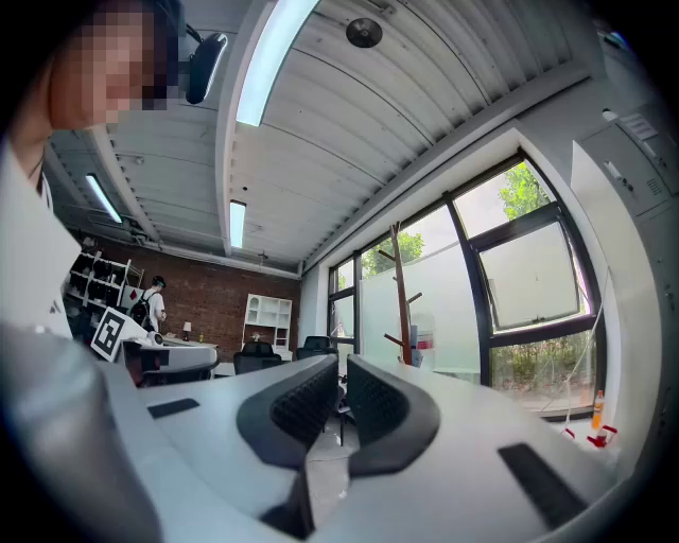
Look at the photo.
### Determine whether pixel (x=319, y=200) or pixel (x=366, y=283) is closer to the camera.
pixel (x=319, y=200)

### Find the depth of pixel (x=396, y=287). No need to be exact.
2.1m

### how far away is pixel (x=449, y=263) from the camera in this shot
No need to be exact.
1.5m

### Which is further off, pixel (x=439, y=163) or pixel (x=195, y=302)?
pixel (x=195, y=302)

